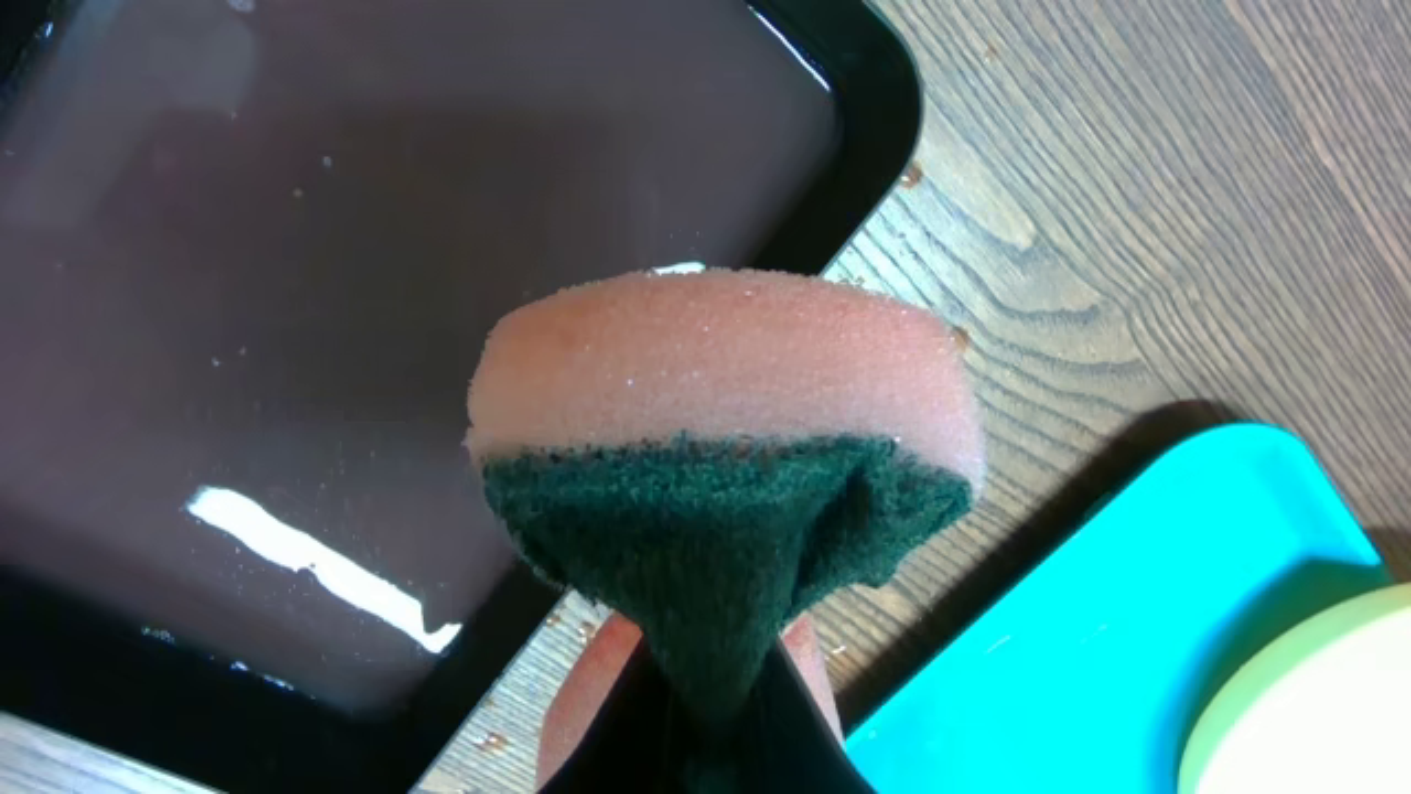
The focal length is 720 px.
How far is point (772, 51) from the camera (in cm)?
20.0
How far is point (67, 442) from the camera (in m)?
0.20
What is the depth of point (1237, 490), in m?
0.28
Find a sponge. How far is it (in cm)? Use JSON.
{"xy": [728, 440], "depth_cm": 6.7}
